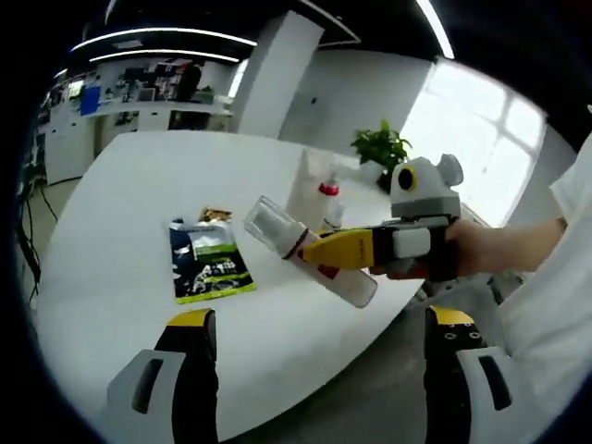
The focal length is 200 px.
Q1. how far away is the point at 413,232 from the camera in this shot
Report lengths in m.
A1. Looks like 0.13 m.

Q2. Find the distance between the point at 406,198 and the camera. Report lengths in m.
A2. Somewhere near 0.20 m.

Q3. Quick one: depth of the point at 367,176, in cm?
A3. The camera is 108 cm from the point at 367,176.

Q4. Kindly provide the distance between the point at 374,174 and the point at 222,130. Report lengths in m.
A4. Around 2.27 m.

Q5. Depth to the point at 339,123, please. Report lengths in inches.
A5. Maybe 105 in.

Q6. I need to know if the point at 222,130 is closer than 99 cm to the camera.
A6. no

